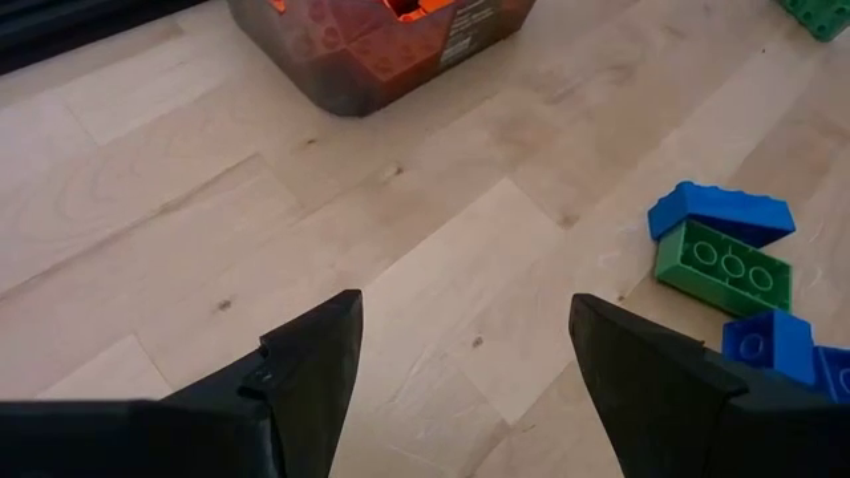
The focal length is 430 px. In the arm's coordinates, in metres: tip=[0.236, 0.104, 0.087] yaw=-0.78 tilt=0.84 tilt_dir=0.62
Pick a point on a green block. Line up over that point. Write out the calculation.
Green block: pixel (720, 266)
Spot straight below the gripper: (409, 384)
Gap right in the image ≈ 0.164 m
Gap up in the image ≈ 0.061 m
Image right, in the arm's axes = (cos(yaw), sin(yaw)) = (cos(-0.78), sin(-0.78)) = (0.711, -0.703)
Image up, in the arm's axes = (-sin(yaw), cos(yaw)) = (0.703, 0.711)
Move = gap right × image right + gap up × image up = 0.164 × (0.711, -0.703) + 0.061 × (0.703, 0.711) = (0.159, -0.072) m
Goal = tip + move = (0.236, 0.104) + (0.159, -0.072) = (0.395, 0.032) m
Distance to move = √(0.159² + (-0.072)²) = 0.175 m
Lined up before moving (within 0.02 m)? 0.175 ≥ 0.02, so no
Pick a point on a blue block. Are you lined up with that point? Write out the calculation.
Blue block: pixel (720, 211)
Spot straight below the gripper: (409, 384)
Gap right in the image ≈ 0.164 m
Gap up in the image ≈ 0.089 m
Image right, in the arm's axes = (cos(yaw), sin(yaw)) = (cos(-0.78), sin(-0.78)) = (0.711, -0.703)
Image up, in the arm's axes = (-sin(yaw), cos(yaw)) = (0.703, 0.711)
Move = gap right × image right + gap up × image up = 0.164 × (0.711, -0.703) + 0.089 × (0.703, 0.711) = (0.179, -0.052) m
Goal = tip + move = (0.236, 0.104) + (0.179, -0.052) = (0.415, 0.052) m
Distance to move = √(0.179² + (-0.052)²) = 0.186 m
Lined up (within 0.02 m)? 0.186 ≥ 0.02, so no
